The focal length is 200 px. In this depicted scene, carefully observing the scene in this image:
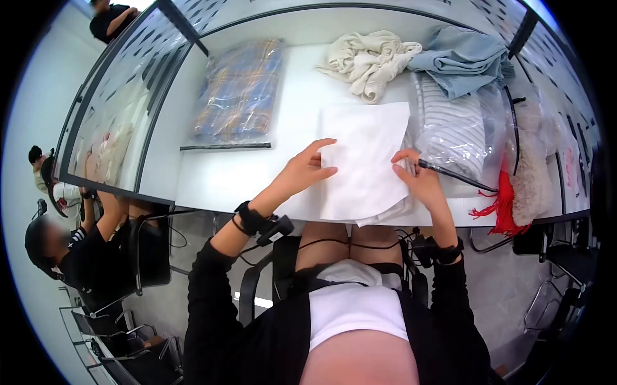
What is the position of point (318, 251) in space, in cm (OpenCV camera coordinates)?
(4.4, 17.3, 54.7)

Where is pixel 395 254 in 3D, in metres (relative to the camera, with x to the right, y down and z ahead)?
(0.270, 0.188, 0.517)

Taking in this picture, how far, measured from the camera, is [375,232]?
550mm

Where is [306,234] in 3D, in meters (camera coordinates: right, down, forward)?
(0.009, 0.132, 0.588)

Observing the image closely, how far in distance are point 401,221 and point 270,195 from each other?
24.4 centimetres

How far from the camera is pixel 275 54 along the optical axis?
44.2 cm

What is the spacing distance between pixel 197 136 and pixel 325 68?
0.369m

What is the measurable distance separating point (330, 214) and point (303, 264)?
0.871 feet

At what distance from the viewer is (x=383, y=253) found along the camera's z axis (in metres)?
0.525

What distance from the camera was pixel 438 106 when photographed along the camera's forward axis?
295 mm

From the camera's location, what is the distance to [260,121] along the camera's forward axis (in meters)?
0.415

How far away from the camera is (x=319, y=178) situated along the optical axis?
0.323m

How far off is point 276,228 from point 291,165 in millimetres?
108

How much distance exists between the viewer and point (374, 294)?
242 millimetres

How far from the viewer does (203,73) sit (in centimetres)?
45.6

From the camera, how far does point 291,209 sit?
406mm
